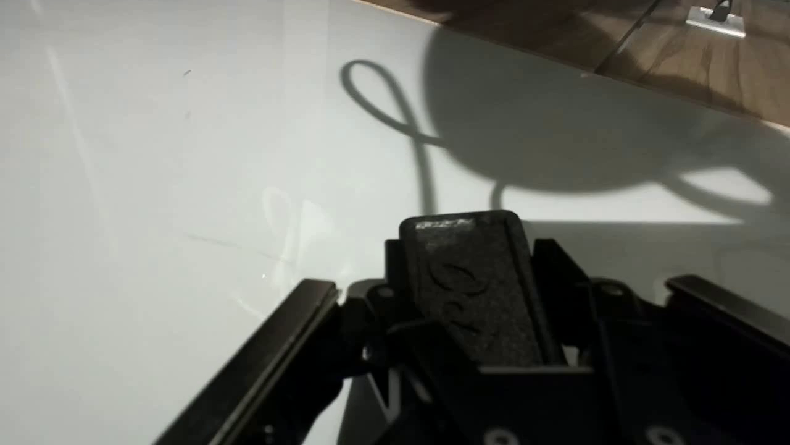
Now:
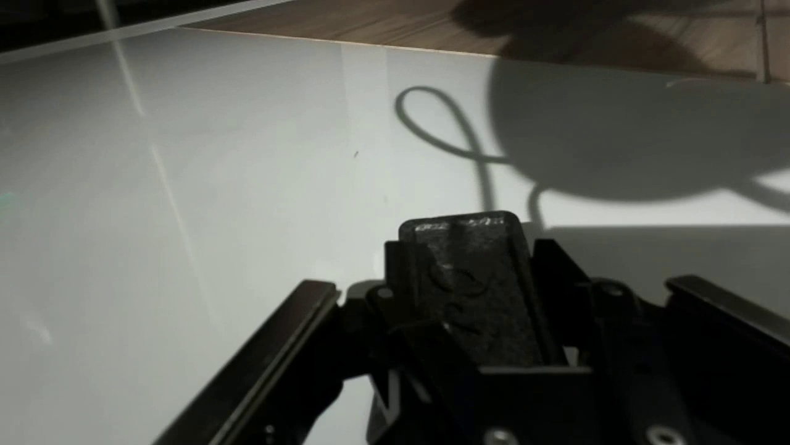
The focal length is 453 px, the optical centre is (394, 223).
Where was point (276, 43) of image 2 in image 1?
out of view
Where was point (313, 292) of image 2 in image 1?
on the gripper
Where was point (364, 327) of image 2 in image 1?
on the gripper
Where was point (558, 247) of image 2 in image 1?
on the gripper
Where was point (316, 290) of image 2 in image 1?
on the gripper
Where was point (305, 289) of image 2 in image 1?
on the gripper
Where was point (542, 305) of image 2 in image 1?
on the gripper
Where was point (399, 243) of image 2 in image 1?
on the gripper
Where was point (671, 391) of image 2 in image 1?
on the gripper
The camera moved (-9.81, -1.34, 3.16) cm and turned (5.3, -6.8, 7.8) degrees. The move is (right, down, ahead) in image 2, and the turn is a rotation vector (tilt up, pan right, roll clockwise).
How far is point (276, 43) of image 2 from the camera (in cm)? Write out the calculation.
In image 1: out of view, so can't triangulate
Depth ~ 69.1 cm
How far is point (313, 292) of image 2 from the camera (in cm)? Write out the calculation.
In image 1: it moves with the camera, so can't triangulate
Depth ~ 11.9 cm
